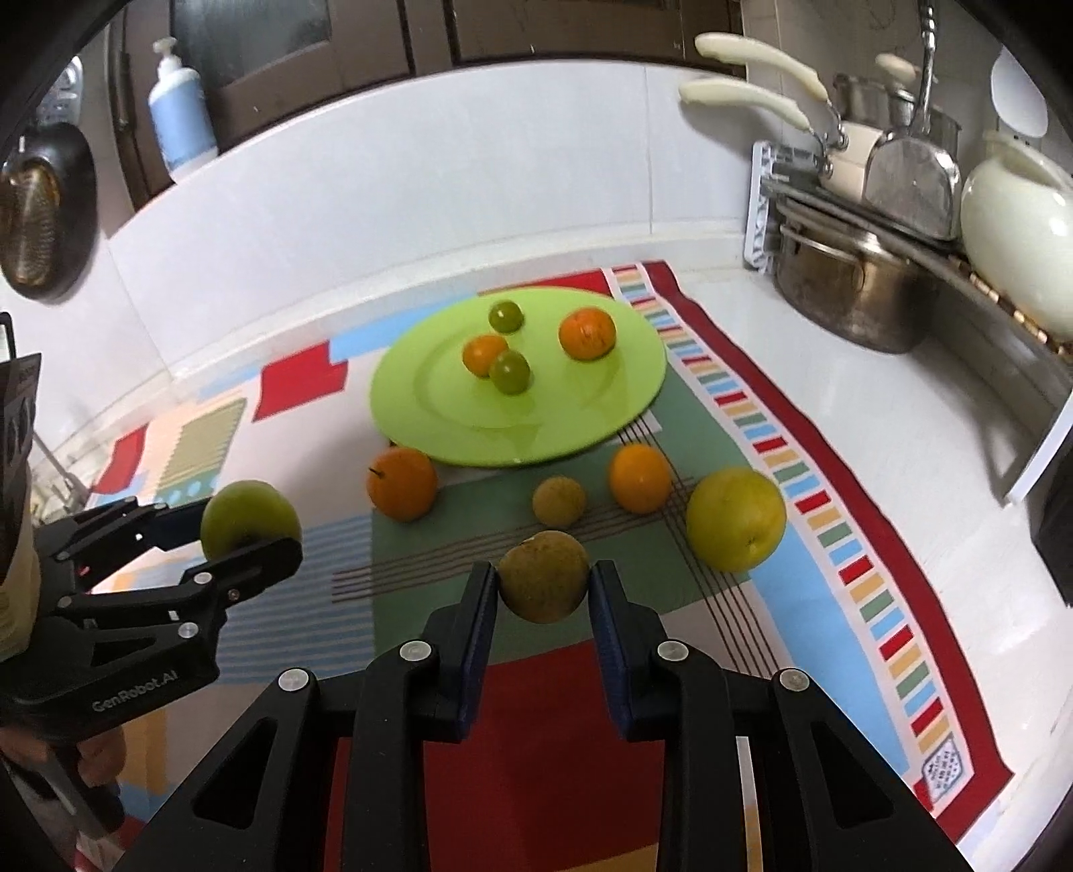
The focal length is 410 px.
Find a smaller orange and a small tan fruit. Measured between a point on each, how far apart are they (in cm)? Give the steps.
Smaller orange: pixel (639, 478), depth ≈ 20.2 cm
Small tan fruit: pixel (558, 502), depth ≈ 20.3 cm
Gap across the image ≈ 4.2 cm
Depth gap = 20.3 - 20.2 = 0.1 cm
Total distance = √(gap across the image² + depth gap²) = √(4.2² + 0.1²) = 4.2 cm
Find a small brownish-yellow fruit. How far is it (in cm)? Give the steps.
Position in the image: (545, 575)
Edge pixels: (506, 604), (586, 553)
Apparent size = √((586 - 506)² + (604 - 553)²) = 95 px
Actual size ≈ 2.8 cm
Depth = focal length × actual size / apparent size = 410 × 2.8 / 95 = 12.1 cm
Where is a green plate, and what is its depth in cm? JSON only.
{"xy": [430, 430], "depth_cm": 25.8}
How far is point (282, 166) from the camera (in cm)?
24.8
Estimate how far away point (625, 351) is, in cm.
29.5
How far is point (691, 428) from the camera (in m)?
0.255
